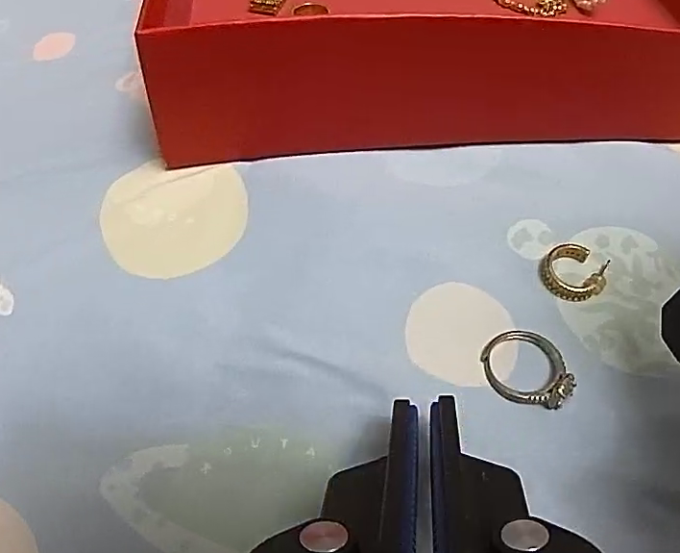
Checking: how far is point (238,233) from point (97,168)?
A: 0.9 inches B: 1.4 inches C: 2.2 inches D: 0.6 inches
C: 2.2 inches
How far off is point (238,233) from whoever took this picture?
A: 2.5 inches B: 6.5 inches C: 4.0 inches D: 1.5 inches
B: 6.5 inches
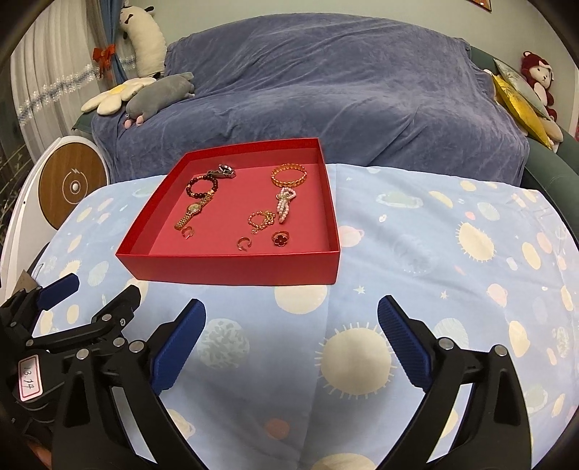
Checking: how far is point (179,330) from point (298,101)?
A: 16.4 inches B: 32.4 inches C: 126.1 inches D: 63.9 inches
B: 32.4 inches
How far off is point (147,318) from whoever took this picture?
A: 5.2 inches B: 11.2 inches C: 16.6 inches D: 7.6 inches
D: 7.6 inches
